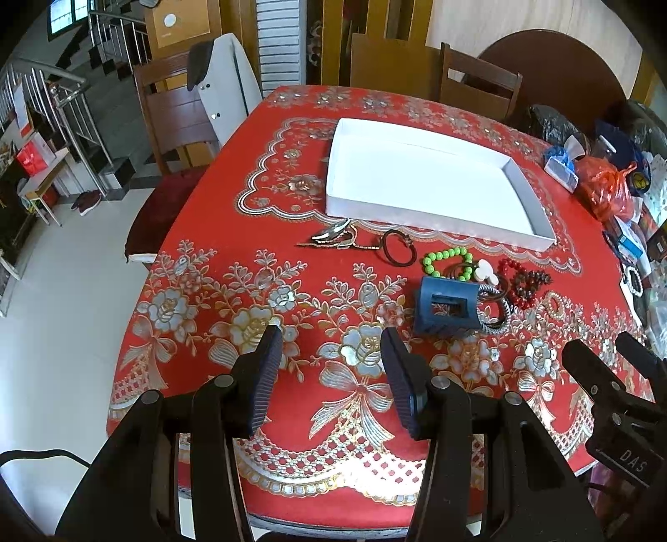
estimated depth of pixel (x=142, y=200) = 1382 mm
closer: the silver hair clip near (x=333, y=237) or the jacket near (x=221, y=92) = The silver hair clip
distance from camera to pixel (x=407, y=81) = 795 mm
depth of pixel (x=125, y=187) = 1450 mm
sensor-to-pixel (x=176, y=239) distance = 271 mm
